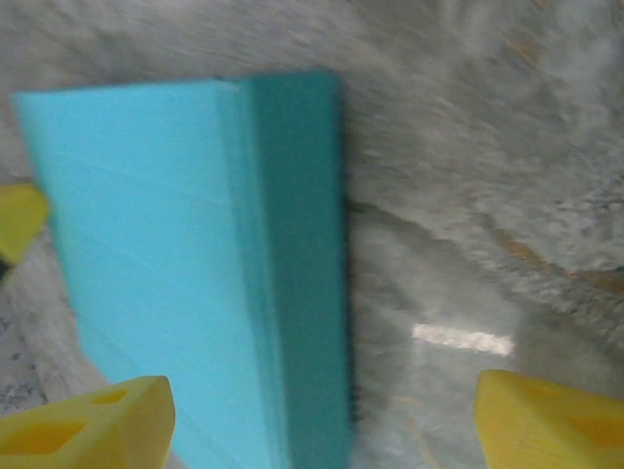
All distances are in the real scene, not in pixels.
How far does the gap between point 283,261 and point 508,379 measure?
0.056 meters

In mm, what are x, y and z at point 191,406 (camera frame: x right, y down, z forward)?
(-46, 65, 161)

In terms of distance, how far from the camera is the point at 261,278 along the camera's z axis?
10.5cm

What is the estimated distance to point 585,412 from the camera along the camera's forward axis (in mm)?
71

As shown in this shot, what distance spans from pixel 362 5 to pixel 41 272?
440 mm

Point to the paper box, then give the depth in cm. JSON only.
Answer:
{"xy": [178, 255], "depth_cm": 13.4}

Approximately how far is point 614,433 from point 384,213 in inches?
2.57

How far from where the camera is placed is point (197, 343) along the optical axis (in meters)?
0.141

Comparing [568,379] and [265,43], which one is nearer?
[568,379]

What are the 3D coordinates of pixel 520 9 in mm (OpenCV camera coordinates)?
(38, -41, 76)

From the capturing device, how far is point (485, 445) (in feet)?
0.295

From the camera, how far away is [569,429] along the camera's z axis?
0.065 metres

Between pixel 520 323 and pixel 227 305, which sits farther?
pixel 227 305

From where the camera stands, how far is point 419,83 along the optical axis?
9.4 centimetres

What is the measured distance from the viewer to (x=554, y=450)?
64mm

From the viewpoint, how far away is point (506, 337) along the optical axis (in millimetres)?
97

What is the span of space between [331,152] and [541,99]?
0.163ft

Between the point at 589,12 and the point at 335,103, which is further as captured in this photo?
the point at 335,103
